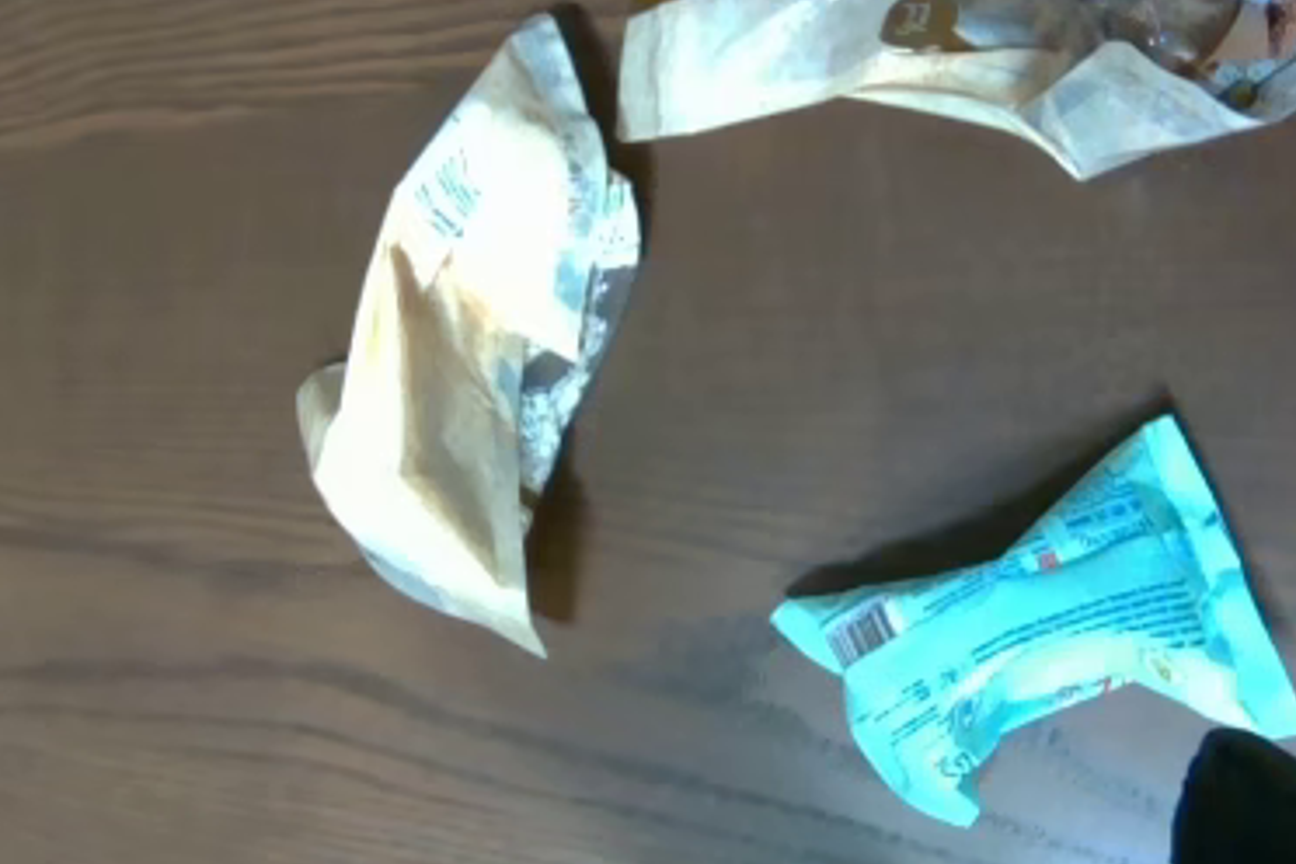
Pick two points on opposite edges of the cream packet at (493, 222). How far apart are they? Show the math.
Actual size ≈ 20.5 cm
Edge pixels: (404, 589), (543, 17)
Size in the image = sqrt((543 - 404)^2 + (589 - 17)^2) = 589 px
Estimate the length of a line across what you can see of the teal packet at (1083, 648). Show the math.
Actual size ≈ 11.2 cm
Edge pixels: (866, 755), (1241, 571)
Size in the image = sqrt((1241 - 866)^2 + (755 - 571)^2) = 418 px
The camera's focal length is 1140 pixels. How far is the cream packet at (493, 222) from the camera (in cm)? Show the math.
Depth = focal length * actual size / size in the image = 1140 * 20.5 / 589 = 39.7 cm
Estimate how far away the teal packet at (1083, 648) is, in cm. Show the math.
Depth = focal length * actual size / size in the image = 1140 * 11.2 / 418 = 30.5 cm
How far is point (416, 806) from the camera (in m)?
0.438
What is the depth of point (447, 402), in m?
0.385
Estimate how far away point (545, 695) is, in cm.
41.5
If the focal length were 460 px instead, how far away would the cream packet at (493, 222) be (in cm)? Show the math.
Depth = focal length * actual size / size in the image = 460 * 20.5 / 589 = 16.0 cm
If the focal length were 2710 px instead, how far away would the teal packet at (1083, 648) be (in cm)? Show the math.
Depth = focal length * actual size / size in the image = 2710 * 11.2 / 418 = 72.6 cm
